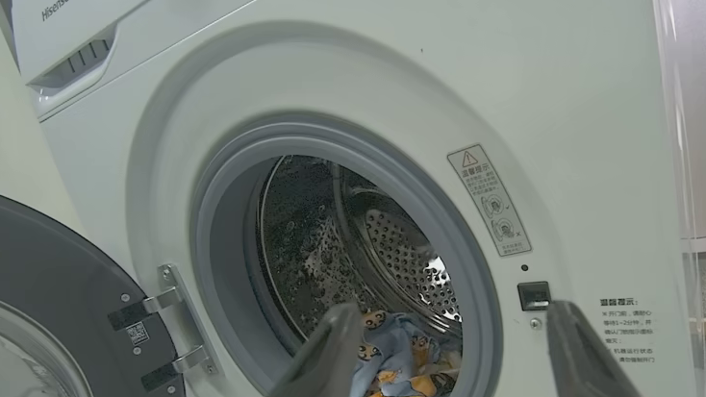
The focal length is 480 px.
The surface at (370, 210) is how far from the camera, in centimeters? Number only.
81.6
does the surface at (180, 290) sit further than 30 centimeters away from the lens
yes
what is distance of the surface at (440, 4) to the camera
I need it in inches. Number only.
11.0
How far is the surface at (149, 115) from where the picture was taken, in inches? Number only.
18.5
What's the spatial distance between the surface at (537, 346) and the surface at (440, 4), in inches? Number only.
9.4
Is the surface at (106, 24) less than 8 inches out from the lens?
no
